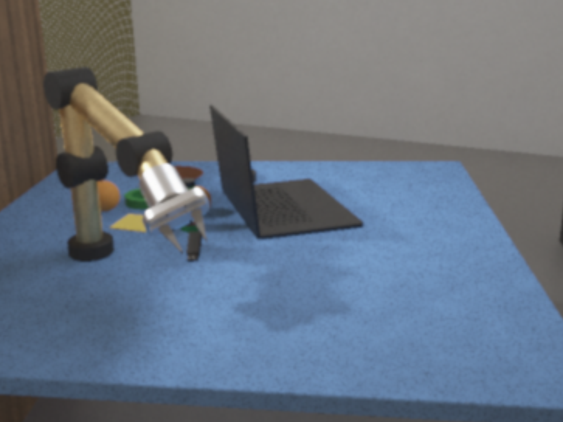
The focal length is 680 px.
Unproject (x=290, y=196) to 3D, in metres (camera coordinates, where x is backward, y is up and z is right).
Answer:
(-1.687, 0.036, 0.022)

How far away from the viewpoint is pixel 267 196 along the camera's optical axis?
1687mm

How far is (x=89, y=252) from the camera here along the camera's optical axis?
4.381 ft

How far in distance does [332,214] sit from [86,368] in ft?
2.419

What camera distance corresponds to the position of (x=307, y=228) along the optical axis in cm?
147.6

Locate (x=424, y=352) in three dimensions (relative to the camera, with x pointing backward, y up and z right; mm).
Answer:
(-1028, -209, 209)

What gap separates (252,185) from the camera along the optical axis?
1.402 meters

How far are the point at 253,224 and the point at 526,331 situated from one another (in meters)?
0.588

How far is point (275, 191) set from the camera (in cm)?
172.4

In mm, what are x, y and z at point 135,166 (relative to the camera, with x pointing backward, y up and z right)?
(-1191, 79, -259)

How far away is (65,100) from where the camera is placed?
1.241m

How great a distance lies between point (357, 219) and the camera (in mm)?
1527

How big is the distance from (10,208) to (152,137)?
0.646 meters

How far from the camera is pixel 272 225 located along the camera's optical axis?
4.908 ft

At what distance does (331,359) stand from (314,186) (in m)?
0.796

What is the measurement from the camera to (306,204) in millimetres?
1630
